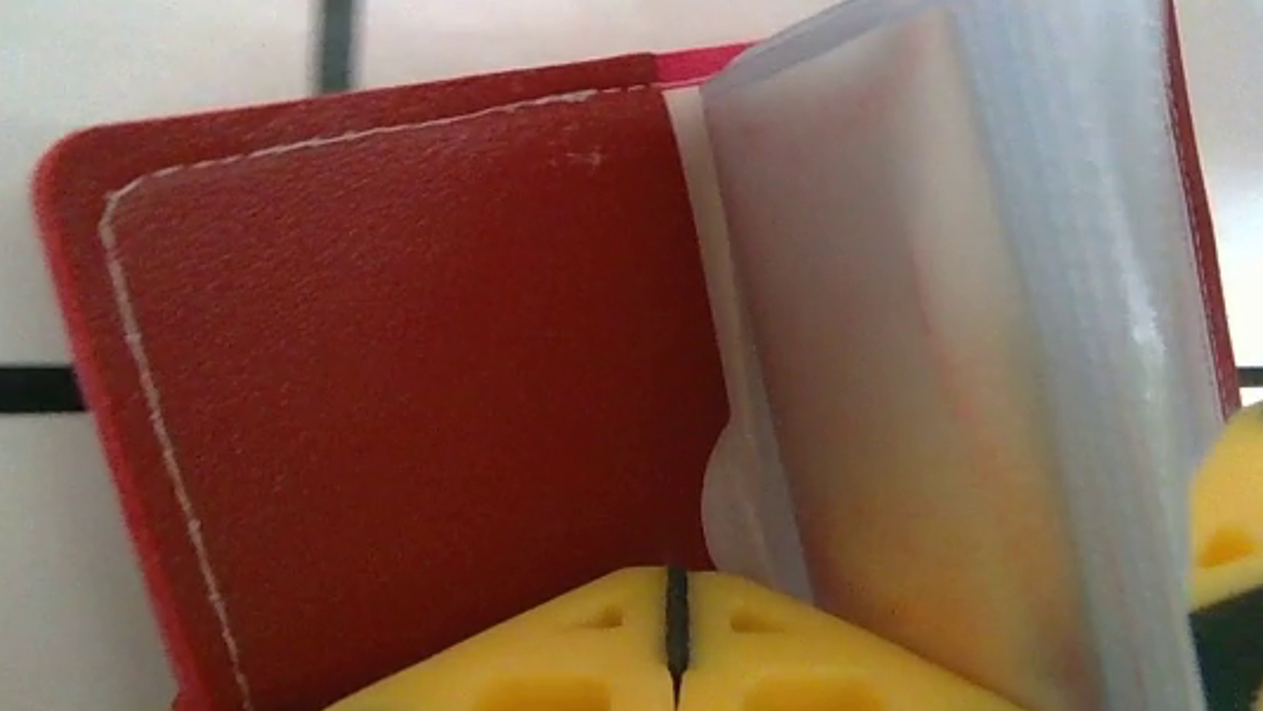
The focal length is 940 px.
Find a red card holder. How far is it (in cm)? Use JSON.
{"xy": [393, 334], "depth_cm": 8.6}
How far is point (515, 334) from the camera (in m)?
0.093
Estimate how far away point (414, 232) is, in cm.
8.7
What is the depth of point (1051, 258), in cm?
6.8
